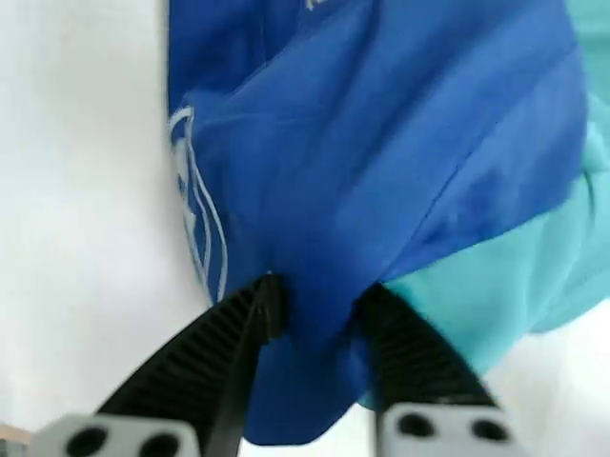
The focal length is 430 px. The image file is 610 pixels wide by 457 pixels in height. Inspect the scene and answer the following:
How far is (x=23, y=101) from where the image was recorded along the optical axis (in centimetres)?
23.8

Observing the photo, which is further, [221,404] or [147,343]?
[147,343]

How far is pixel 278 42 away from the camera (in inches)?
7.84

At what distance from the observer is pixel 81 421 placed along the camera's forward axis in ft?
0.247

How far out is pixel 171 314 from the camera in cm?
25.5

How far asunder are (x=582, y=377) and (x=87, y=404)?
0.291 m

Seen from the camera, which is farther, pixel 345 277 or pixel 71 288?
pixel 71 288

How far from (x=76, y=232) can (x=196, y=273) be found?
0.075 meters

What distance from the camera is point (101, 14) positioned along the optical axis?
0.219m

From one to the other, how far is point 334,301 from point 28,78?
0.699 feet

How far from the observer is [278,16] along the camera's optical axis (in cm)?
19.6

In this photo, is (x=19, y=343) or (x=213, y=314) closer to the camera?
(x=213, y=314)

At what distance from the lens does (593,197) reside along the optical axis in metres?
0.157

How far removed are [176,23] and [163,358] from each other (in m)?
0.165

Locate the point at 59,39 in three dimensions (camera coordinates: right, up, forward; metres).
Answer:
(-0.122, 0.095, 0.226)

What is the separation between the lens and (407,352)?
3.85 inches

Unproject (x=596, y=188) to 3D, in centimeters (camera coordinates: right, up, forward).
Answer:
(10.8, 1.2, 15.6)
